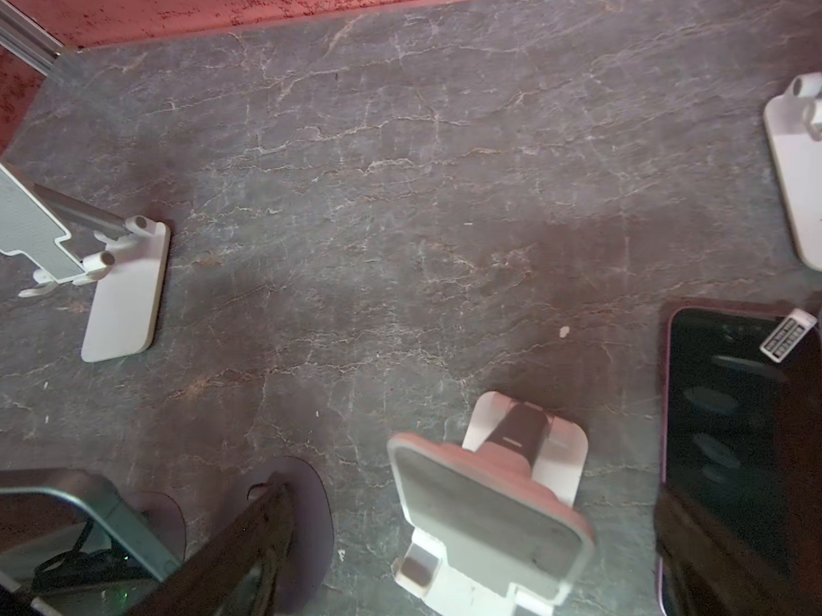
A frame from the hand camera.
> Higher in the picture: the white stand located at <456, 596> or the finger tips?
The finger tips are higher in the picture.
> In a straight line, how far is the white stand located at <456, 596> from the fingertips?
The gap is 139 mm.
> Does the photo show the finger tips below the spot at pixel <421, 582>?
No.
